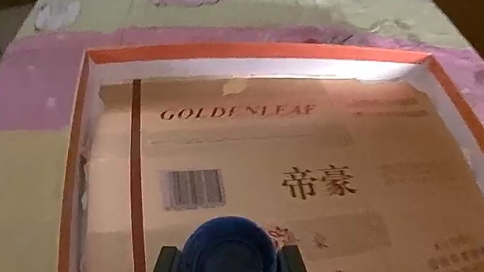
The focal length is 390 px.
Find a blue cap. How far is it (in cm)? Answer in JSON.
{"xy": [230, 261], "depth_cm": 11.5}
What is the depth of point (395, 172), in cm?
25.3
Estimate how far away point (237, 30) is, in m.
0.35
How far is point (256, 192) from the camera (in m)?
0.23
